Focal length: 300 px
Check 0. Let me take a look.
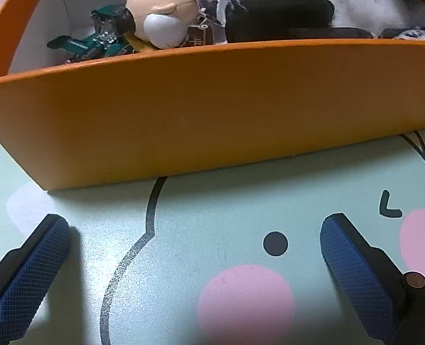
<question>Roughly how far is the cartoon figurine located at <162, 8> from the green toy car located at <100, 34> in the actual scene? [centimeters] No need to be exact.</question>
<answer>5 cm</answer>
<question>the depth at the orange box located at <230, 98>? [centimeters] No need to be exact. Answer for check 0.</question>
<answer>8 cm</answer>
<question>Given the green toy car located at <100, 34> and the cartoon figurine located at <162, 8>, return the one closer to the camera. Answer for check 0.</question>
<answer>the cartoon figurine</answer>
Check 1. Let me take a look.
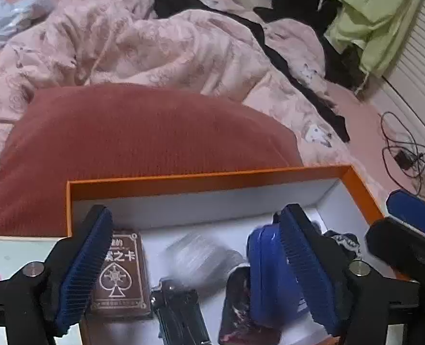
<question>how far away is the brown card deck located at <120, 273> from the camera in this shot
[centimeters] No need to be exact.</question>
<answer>16 cm</answer>
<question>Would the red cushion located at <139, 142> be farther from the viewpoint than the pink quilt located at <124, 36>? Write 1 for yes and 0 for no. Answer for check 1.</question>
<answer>0</answer>
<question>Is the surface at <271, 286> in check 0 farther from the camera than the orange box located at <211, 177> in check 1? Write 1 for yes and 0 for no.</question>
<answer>0</answer>
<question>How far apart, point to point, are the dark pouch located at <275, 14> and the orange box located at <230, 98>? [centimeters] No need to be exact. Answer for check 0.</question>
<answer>7 cm</answer>
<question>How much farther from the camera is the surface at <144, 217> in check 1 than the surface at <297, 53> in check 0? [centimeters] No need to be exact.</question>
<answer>12 cm</answer>
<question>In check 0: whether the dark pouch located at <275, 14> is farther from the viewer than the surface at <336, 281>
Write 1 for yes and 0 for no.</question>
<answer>1</answer>
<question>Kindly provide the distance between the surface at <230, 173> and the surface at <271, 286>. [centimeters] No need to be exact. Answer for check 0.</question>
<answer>5 cm</answer>
